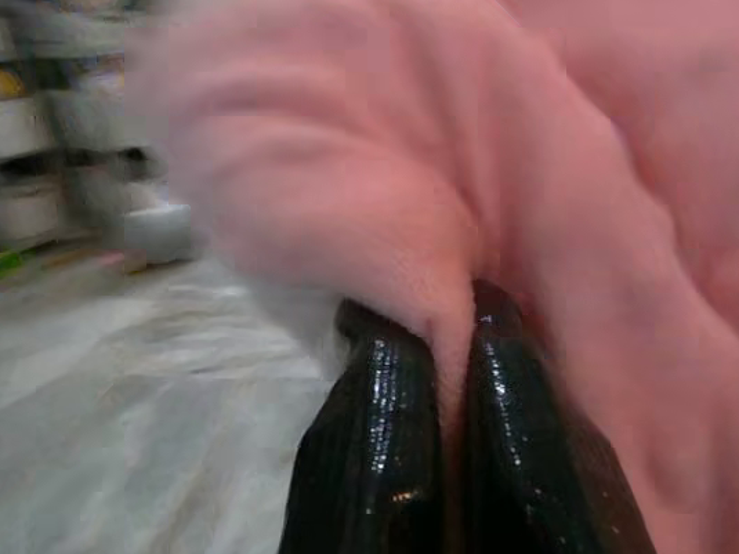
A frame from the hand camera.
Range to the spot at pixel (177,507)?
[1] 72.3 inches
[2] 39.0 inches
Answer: [2] 39.0 inches
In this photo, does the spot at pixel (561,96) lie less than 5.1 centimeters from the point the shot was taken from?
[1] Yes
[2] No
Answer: [2] No
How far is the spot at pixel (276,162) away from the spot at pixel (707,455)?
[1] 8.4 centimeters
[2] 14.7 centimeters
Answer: [1] 8.4 centimeters
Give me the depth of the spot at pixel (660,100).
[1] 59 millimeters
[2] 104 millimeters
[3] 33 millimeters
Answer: [2] 104 millimeters
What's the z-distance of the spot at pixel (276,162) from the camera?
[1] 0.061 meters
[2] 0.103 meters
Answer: [2] 0.103 meters
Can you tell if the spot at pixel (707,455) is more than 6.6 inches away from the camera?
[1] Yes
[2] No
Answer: [2] No
